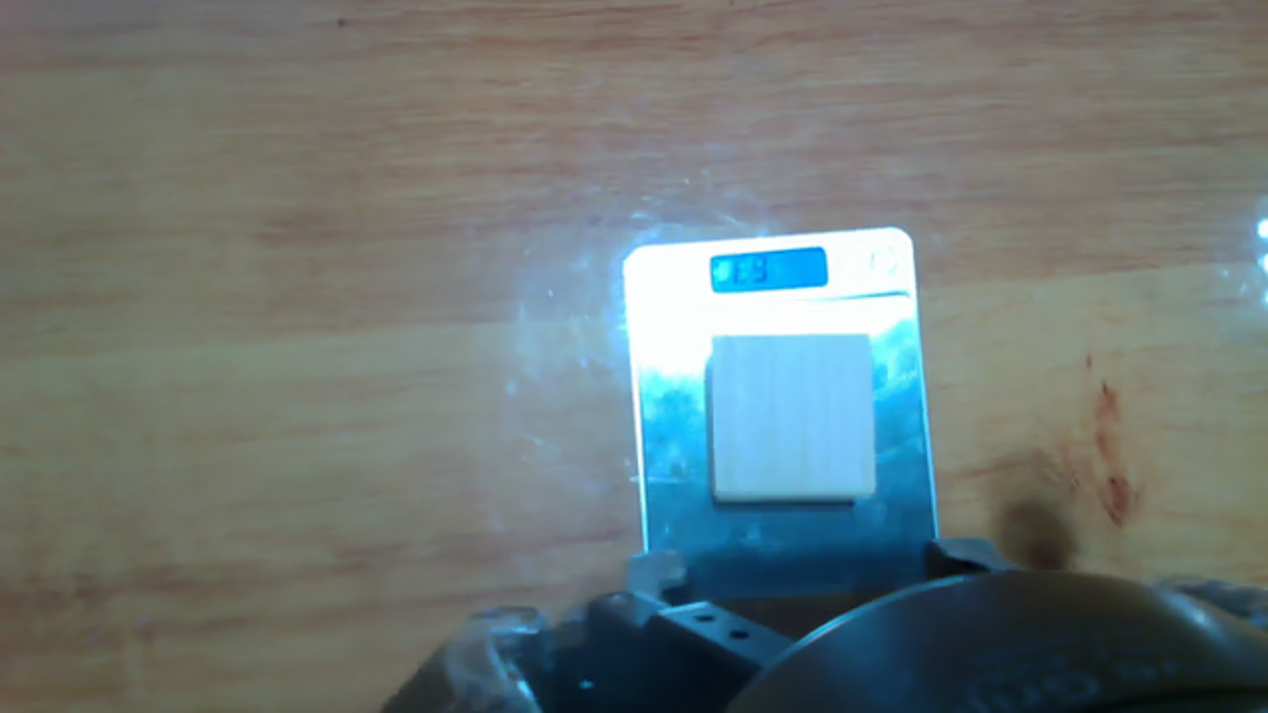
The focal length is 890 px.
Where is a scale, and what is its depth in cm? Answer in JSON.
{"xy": [664, 446], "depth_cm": 32.4}
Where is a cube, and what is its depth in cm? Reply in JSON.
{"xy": [791, 414], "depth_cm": 26.9}
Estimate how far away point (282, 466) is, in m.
0.34
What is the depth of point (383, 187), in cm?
34.9
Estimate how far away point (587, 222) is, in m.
0.34
